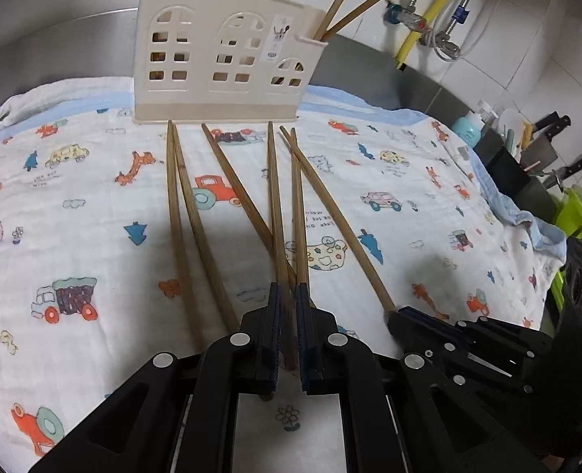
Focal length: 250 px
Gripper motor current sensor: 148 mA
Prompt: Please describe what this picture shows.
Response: A black robotic gripper is positioned over several thin wooden sticks lying on a white cloth printed with cartoon vehicles and animals, with a cream perforated container standing behind them.

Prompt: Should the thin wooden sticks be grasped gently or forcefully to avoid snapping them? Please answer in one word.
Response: Gently

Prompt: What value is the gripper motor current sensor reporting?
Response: The gripper motor current sensor is reporting 148 mA.

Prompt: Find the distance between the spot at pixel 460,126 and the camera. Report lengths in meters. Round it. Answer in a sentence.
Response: It's about 0.41 m away.

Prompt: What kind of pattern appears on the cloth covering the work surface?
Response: The cloth is printed with colourful cartoon vehicles, animals and trees.

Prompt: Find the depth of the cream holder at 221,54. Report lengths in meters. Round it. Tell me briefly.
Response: Looks like 0.17 m.

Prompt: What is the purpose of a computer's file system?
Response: A file system organises how data is stored on and retrieved from a storage device.

